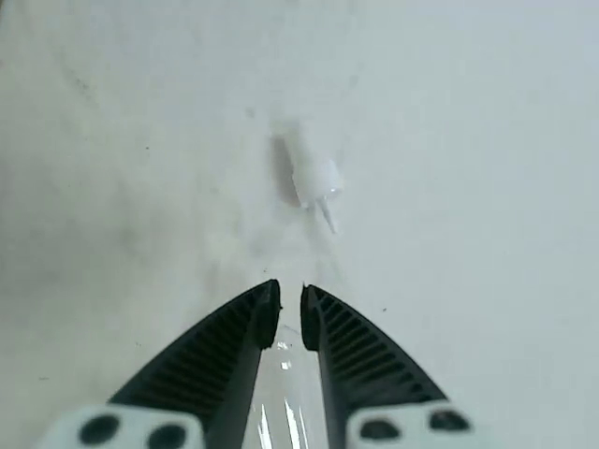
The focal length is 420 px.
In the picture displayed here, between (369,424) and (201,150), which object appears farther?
(201,150)

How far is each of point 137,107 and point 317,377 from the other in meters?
0.154

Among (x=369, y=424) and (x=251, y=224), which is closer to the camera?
(x=369, y=424)

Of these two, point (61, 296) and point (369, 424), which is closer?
point (369, 424)

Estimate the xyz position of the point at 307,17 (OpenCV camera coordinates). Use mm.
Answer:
(1, -113, 230)

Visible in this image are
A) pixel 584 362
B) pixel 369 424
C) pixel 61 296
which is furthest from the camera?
pixel 584 362

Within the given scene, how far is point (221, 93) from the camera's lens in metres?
0.209

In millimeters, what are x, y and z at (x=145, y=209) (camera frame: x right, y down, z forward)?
(-73, -7, 192)

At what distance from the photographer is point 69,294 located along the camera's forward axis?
17.8 centimetres

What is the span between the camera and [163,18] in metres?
0.208

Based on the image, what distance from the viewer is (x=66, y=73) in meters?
0.193

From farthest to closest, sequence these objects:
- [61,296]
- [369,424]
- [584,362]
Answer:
[584,362]
[61,296]
[369,424]

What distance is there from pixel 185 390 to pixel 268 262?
0.119 meters

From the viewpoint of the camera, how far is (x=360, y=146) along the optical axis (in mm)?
230

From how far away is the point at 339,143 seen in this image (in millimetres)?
226

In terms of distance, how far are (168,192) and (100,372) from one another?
0.270ft

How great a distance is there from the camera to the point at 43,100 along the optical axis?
18.8 cm

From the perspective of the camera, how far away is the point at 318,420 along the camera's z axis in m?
0.198

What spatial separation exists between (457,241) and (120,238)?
0.572 feet

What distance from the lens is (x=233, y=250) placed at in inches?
7.90

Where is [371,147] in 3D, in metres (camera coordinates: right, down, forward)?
(0.036, -0.043, 0.232)

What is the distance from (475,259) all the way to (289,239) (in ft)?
0.357

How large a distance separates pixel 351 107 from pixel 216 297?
0.125 metres
